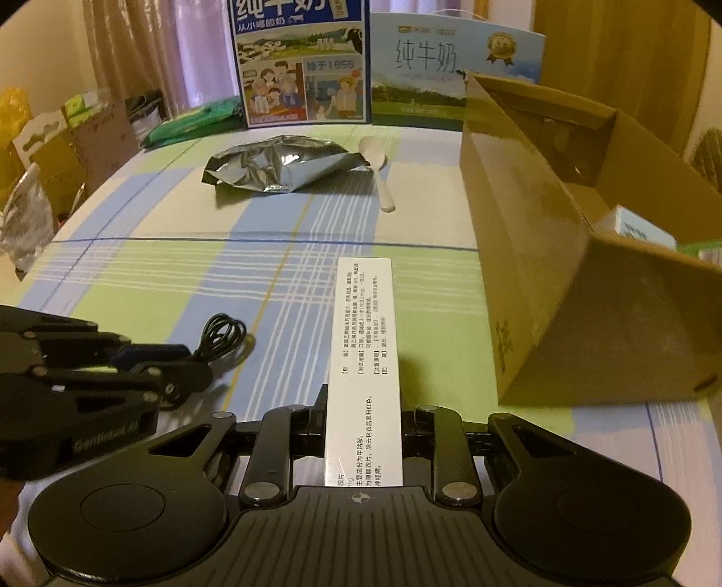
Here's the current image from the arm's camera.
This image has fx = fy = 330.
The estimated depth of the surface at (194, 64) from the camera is 109.2 centimeters.
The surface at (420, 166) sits 39.4 centimeters from the camera.
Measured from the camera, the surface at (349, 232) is 30.6 centimeters away.
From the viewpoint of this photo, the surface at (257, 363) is 21.6 centimeters away.
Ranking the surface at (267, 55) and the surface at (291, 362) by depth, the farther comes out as the surface at (267, 55).
